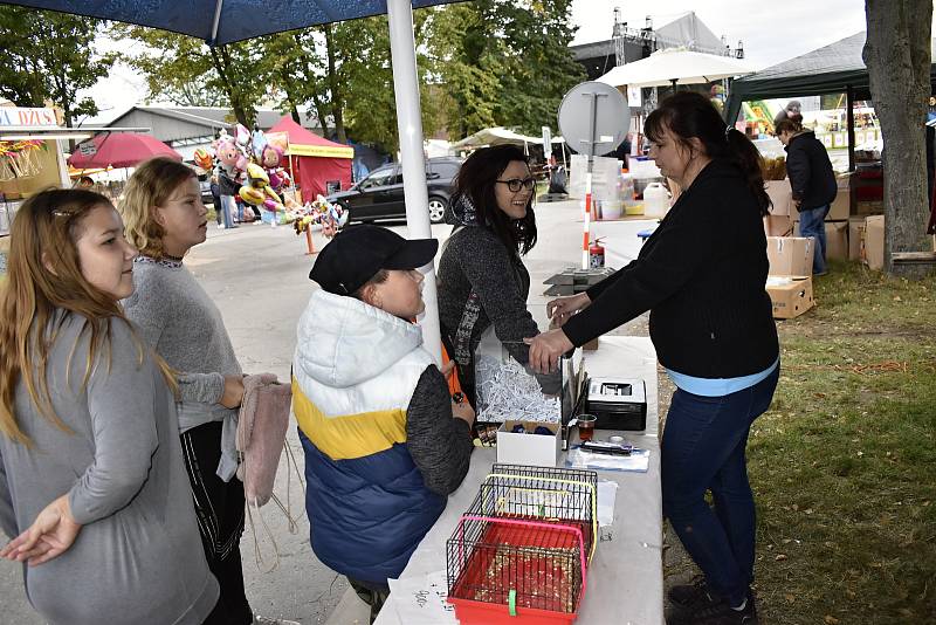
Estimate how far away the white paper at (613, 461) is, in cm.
236.3
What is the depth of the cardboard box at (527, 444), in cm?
228.7
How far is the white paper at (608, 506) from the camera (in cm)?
210.2
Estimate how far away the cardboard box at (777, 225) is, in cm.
960.9
